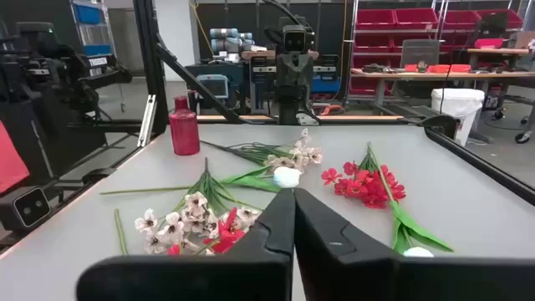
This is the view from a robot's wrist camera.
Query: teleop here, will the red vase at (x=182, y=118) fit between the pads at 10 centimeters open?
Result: yes
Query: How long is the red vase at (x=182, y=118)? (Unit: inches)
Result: 5.1 inches
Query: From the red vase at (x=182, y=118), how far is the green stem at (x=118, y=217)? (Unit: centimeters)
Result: 25.6 centimeters
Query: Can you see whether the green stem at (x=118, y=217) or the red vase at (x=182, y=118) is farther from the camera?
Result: the red vase
